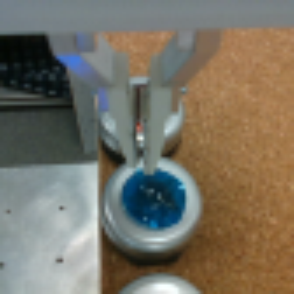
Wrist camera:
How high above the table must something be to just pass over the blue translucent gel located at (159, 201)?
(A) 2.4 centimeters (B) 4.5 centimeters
B

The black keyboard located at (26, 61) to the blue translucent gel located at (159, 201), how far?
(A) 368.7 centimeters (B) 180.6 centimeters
B

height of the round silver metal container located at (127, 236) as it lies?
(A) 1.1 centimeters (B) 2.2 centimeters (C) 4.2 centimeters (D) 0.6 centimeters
C

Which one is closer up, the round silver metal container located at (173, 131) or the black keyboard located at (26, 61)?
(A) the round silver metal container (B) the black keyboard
A

